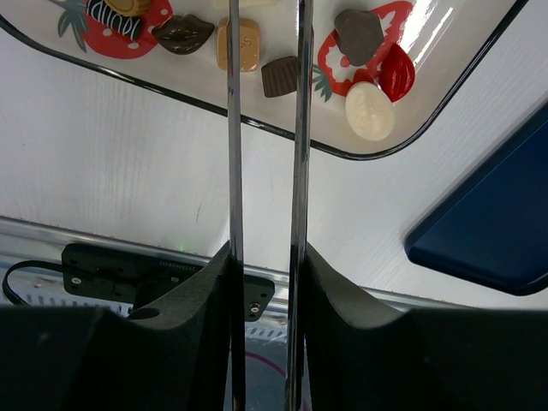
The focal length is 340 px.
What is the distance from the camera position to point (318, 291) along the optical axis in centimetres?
9.0

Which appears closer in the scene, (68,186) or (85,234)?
(68,186)

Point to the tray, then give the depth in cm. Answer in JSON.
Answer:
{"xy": [197, 84], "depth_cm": 19.9}

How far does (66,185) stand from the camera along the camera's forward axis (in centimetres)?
25.5

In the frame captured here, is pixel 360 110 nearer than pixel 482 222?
Yes

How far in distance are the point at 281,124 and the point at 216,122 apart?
4.4cm

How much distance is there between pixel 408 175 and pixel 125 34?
0.699 feet

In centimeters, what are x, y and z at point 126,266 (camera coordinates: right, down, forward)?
(-14.0, 5.6, 31.5)

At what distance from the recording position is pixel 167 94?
7.64 inches

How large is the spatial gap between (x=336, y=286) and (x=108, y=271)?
289mm

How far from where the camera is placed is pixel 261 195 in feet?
0.88

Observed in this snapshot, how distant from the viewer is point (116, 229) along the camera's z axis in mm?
289

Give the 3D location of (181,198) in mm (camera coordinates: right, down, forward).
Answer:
(-75, -7, 268)

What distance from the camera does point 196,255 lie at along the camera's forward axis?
315mm

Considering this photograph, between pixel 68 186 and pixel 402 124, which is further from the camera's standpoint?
pixel 68 186

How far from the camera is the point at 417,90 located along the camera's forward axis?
8.28 inches

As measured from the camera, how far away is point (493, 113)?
229 millimetres

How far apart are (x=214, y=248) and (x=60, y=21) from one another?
0.20 meters
